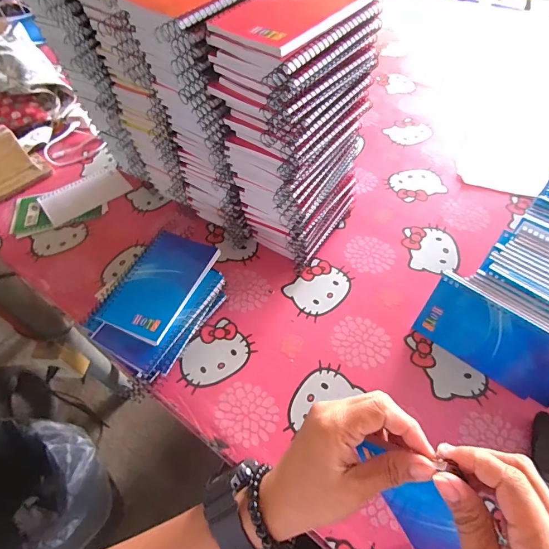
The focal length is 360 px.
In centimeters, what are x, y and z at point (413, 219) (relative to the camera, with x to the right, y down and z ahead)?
(20.4, -8.1, 52.4)

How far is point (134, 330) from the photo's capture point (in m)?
0.38

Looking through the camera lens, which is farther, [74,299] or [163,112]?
[74,299]

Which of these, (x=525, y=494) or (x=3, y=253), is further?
(x=3, y=253)

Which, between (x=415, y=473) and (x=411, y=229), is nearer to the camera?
(x=415, y=473)

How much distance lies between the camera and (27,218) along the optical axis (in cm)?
57.9

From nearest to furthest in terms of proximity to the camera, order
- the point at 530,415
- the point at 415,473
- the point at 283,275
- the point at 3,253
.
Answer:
1. the point at 415,473
2. the point at 530,415
3. the point at 283,275
4. the point at 3,253

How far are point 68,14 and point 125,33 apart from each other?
9.8cm

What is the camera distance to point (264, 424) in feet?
1.26

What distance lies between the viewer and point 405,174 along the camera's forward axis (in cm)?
58.0

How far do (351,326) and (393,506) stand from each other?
18.1 centimetres

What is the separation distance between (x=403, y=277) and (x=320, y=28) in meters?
0.30

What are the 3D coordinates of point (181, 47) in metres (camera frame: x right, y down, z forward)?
(-0.078, -0.192, 0.305)

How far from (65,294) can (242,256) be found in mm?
242

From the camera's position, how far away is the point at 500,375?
1.242 ft

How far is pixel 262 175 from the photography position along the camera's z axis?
0.41 m

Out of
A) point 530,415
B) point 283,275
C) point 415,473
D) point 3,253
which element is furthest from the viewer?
point 3,253

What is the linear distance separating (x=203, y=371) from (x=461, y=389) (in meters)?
0.28

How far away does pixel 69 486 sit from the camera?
827 mm

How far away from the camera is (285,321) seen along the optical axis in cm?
44.8

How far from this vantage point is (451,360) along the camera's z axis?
1.325ft

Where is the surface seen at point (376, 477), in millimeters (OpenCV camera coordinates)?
(65, 128, 231)

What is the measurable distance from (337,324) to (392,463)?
216 mm
